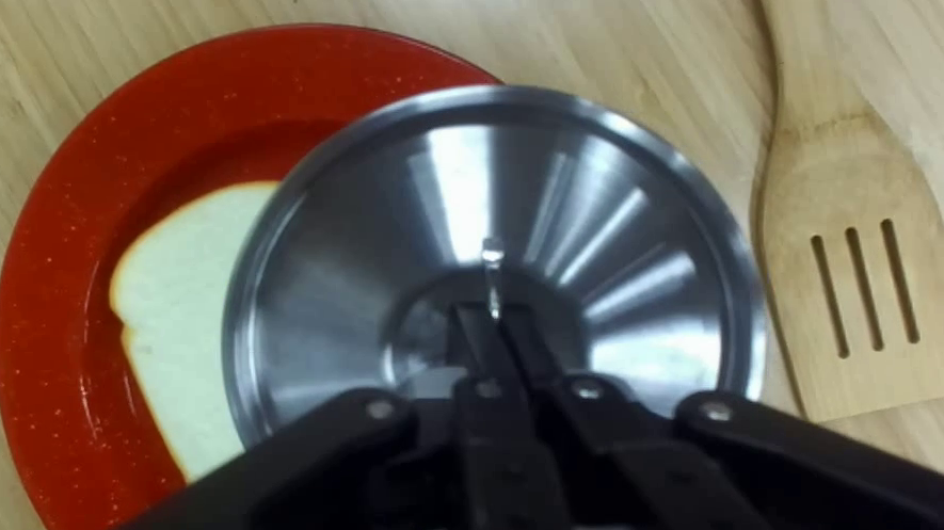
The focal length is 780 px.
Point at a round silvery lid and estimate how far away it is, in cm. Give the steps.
Position in the image: (493, 195)
Endpoints: (231, 276), (744, 236)
Size in the image = √((744 − 231)² + (276 − 236)²) = 515 px
True size ≈ 11.2 cm
Distance = focal length × true size ÷ size in the image = 780 × 11.2 ÷ 515 = 17.0 cm
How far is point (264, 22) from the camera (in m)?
0.319
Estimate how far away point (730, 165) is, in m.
0.294
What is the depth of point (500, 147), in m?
0.172
